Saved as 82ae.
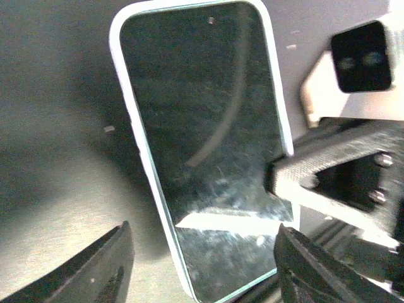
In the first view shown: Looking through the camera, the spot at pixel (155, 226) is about 15.5 centimetres away.
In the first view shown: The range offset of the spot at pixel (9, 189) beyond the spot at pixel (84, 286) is 4.3 centimetres.
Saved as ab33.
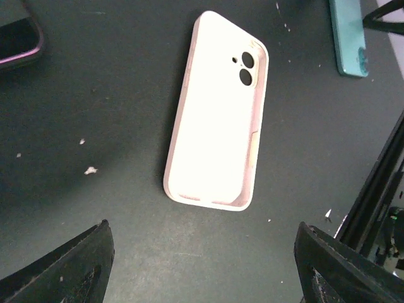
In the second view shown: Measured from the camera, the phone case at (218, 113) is 20.1 centimetres away.
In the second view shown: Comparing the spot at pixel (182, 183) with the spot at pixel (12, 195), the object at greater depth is the spot at pixel (182, 183).
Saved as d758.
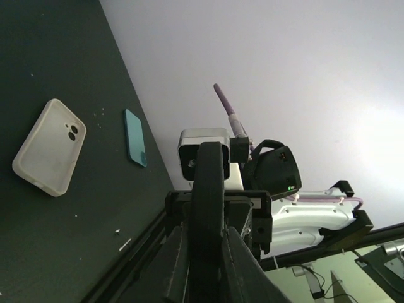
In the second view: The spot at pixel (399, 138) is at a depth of 41.2 centimetres.
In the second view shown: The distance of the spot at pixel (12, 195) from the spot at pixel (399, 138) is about 52.0 centimetres.
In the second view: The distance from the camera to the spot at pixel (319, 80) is 29.3 centimetres.
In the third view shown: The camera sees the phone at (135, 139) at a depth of 61.9 centimetres.
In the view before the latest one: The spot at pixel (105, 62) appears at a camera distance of 16.1 centimetres.
